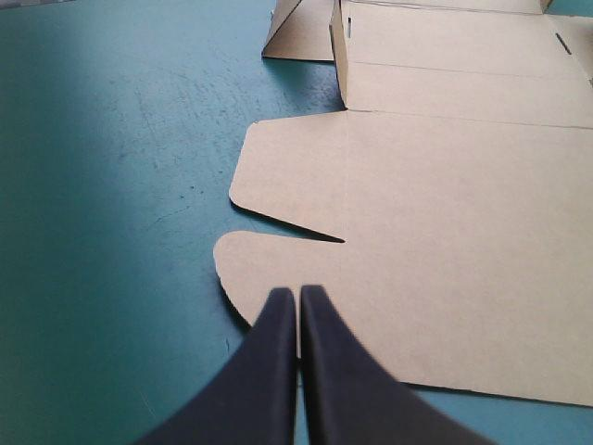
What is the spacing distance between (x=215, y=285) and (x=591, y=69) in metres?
0.513

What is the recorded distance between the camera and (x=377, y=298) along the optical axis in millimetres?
318

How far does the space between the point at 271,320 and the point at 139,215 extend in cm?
29.6

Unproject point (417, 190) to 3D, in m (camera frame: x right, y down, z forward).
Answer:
(0.107, -0.008, 0.395)

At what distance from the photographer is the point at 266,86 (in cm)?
50.7

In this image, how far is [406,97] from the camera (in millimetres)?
498

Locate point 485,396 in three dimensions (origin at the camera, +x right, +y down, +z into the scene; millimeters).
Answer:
(114, 117, 274)

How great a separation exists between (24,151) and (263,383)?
1.396ft

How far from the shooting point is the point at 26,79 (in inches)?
19.87

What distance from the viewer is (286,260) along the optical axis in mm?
339

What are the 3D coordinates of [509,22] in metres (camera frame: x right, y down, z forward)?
(0.296, -0.242, 0.633)

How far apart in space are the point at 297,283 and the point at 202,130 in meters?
0.200

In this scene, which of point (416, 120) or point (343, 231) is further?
point (416, 120)

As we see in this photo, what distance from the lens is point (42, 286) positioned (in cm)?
32.1

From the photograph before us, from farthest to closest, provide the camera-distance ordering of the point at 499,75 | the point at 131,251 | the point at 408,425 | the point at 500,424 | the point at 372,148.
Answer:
1. the point at 499,75
2. the point at 372,148
3. the point at 131,251
4. the point at 500,424
5. the point at 408,425

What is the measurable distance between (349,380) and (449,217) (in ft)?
1.060

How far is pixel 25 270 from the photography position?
32.9 centimetres

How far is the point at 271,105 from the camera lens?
1.583ft

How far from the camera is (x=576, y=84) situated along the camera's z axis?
1.719ft

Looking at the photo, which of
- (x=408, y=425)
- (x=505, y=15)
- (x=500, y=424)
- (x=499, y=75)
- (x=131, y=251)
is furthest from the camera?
(x=505, y=15)

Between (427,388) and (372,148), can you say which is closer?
(427,388)

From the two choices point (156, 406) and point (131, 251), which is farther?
point (131, 251)

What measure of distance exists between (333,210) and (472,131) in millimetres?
183
